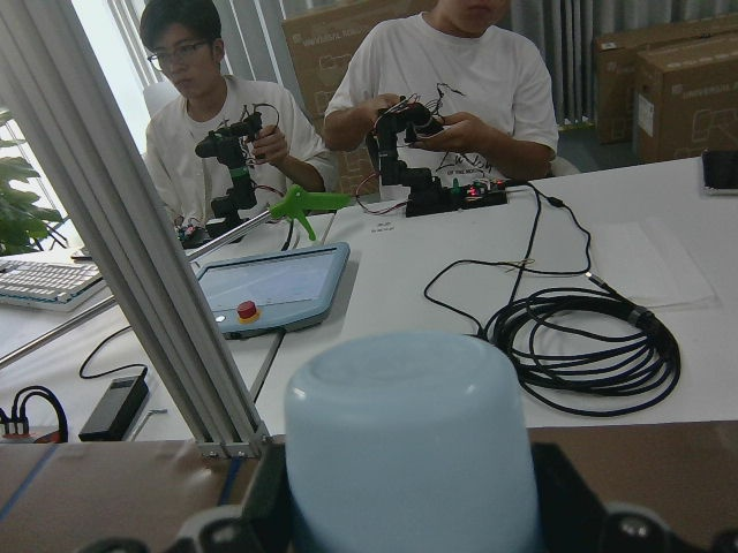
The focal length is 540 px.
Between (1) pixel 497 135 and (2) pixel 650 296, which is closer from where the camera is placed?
(2) pixel 650 296

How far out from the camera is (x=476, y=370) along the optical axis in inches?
4.72

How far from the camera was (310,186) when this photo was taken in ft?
4.75

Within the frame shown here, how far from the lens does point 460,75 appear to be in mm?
1331

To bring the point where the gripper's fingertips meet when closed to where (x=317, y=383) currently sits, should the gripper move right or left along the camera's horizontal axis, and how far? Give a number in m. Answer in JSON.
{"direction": "left", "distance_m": 0.024}

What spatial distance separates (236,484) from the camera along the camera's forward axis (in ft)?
1.67

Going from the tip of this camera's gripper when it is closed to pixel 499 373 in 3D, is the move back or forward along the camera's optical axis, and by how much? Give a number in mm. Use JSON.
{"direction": "back", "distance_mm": 40}

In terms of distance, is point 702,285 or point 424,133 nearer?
point 702,285

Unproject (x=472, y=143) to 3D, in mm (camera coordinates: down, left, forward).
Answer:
(-311, -235, 1252)

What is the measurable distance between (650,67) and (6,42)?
2.61m

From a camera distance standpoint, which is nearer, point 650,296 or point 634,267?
point 650,296

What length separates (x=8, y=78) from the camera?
0.34 m

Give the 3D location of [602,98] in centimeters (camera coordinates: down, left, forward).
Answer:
(-92.2, -119.4, 276.8)

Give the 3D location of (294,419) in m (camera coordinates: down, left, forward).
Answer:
(0.033, 0.018, 0.122)

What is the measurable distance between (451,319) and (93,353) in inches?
23.57

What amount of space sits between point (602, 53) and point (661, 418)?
258.7 centimetres

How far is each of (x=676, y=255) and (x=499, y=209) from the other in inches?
12.69

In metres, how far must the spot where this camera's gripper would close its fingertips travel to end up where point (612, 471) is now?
0.35

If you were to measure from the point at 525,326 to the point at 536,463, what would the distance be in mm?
587

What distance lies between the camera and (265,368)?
77.0 centimetres

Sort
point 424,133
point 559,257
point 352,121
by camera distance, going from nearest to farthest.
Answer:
point 559,257
point 424,133
point 352,121

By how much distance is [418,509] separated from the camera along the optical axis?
108 mm

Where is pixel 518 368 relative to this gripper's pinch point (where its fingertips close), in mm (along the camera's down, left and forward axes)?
(53, -166, 488)

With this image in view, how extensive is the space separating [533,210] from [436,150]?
364mm

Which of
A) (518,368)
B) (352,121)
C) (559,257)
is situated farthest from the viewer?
(352,121)

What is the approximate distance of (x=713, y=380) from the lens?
1.914 ft

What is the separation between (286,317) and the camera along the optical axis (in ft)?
2.64
